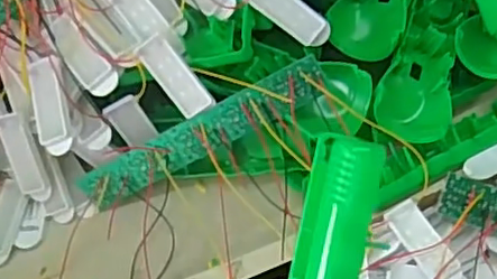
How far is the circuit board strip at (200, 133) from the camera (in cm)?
42.2
